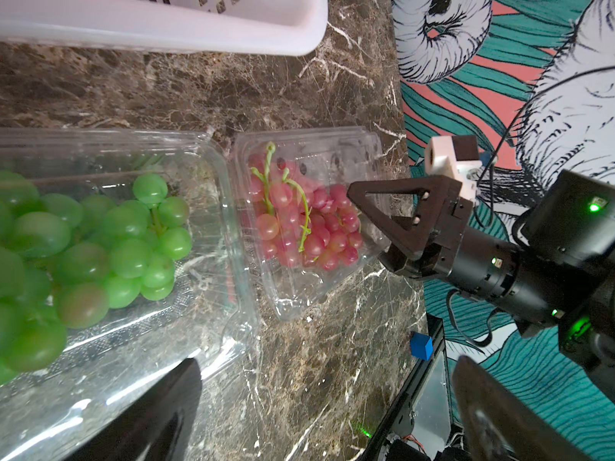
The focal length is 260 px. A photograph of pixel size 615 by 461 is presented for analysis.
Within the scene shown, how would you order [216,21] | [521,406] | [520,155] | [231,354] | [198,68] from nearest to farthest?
1. [521,406]
2. [216,21]
3. [198,68]
4. [231,354]
5. [520,155]

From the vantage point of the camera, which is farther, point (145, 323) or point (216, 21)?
point (145, 323)

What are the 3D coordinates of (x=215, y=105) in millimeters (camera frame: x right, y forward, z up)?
(-77, 221, 99)

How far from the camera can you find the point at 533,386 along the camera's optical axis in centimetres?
51.1

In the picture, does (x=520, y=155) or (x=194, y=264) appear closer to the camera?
(x=194, y=264)

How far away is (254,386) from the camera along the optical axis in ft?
0.82

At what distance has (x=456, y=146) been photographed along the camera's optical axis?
0.801ft

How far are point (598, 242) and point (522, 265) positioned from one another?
0.153 ft

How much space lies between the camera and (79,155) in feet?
0.54

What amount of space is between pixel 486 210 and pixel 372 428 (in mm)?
416

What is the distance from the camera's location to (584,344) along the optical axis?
0.17 m

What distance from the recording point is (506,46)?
40.2 cm

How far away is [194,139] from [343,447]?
1.272 feet

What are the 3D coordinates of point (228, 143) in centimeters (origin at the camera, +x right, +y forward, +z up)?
(-6.8, 22.9, 7.1)

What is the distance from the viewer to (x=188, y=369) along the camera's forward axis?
0.304ft

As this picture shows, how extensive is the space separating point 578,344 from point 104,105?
355 millimetres

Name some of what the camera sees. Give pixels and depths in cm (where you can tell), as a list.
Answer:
- clear container (129, 342)
- small blue cube (421, 345): 47.4 cm

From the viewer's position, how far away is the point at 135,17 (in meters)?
0.09
